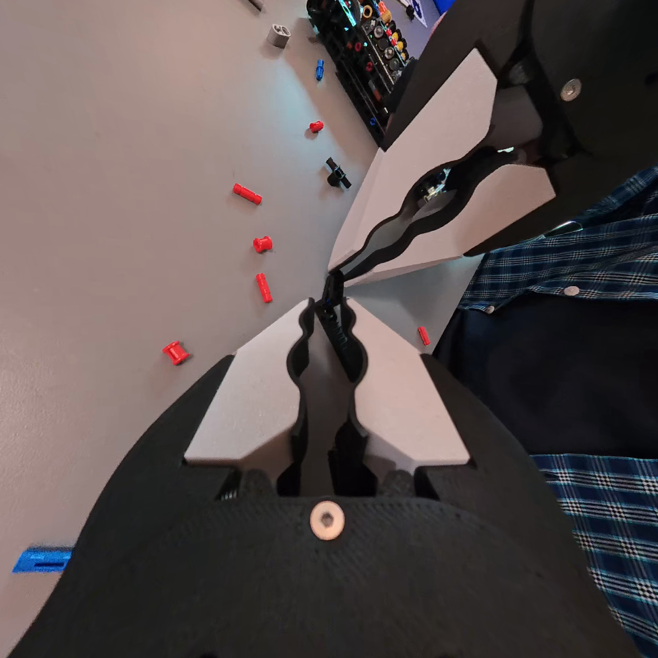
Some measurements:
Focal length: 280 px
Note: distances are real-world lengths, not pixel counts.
Can you measure the spot at 591,109 to the spot at 162,525?
The distance is about 17.1 centimeters.
How far back from the lens is the spot at 591,109?
Roughly 9.5 centimeters from the viewpoint.
If you measured from the camera, would the spot at 352,123 or the spot at 186,307 be closer?
That would be the spot at 186,307.
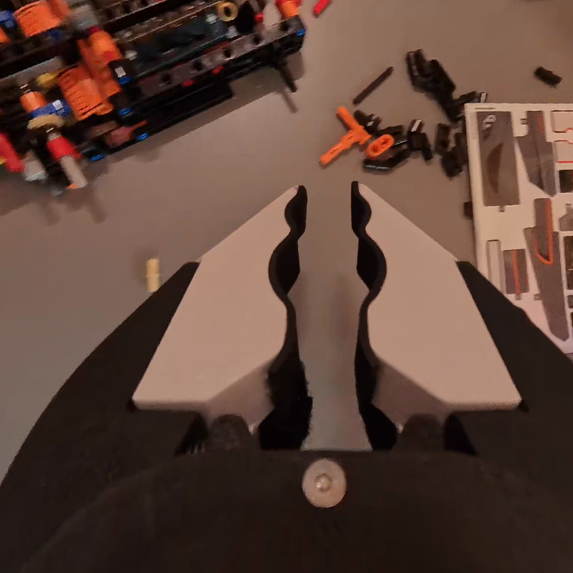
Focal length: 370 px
Can you measure the spot at 259,36 to the spot at 383,159?
The distance is about 9.2 centimeters.
How far back from the lens is the spot at 259,36?
Roughly 17.2 centimeters from the viewpoint.
If you measured from the camera, would the spot at 125,537 or the spot at 196,128 be closer?
That would be the spot at 125,537.
